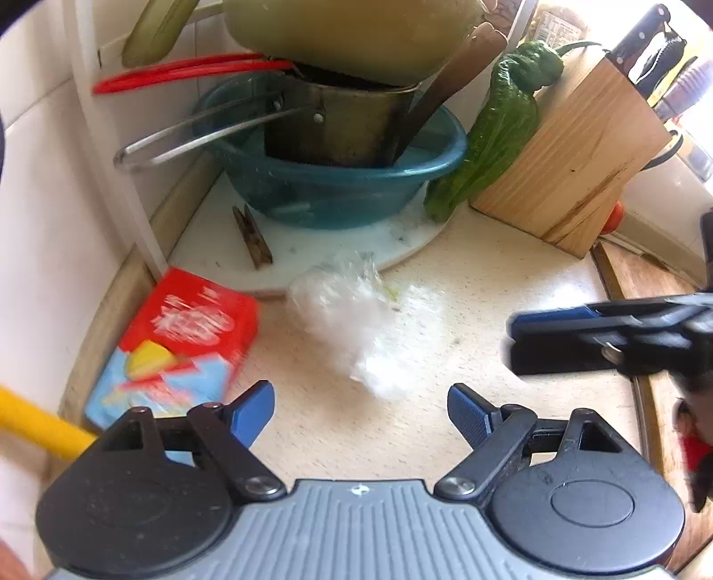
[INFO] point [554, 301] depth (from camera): 246 mm
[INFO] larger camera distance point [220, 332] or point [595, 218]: Point [595, 218]
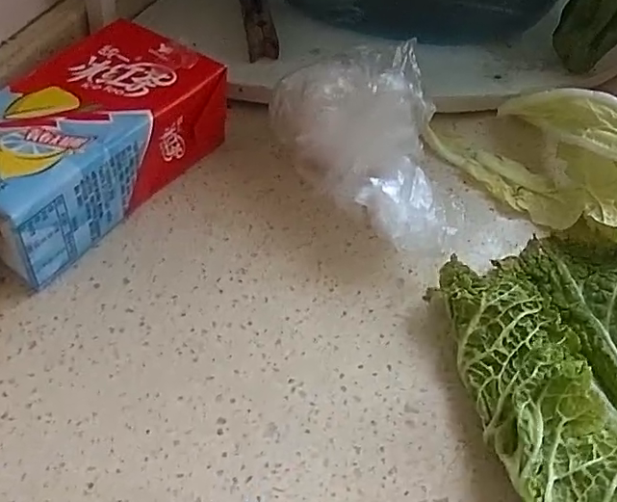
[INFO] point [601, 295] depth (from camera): 253 mm
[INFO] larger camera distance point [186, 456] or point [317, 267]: Point [317, 267]
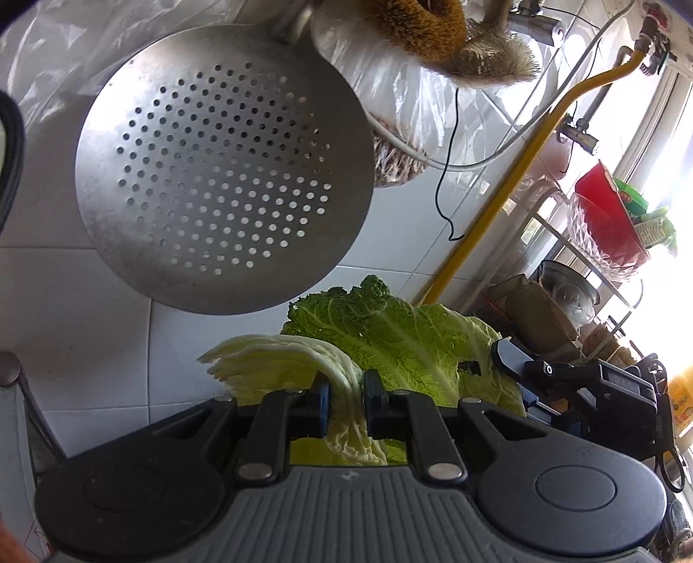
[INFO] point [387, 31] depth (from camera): 145 mm
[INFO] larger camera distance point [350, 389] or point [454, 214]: Point [454, 214]
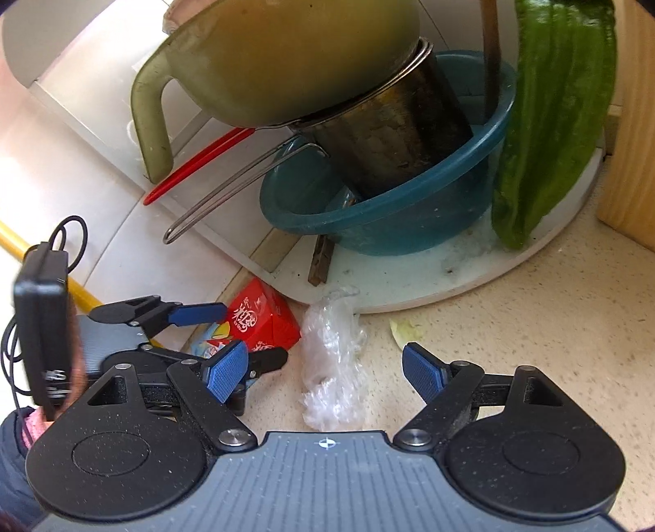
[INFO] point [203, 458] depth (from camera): 48 mm
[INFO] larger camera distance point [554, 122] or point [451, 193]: Point [451, 193]
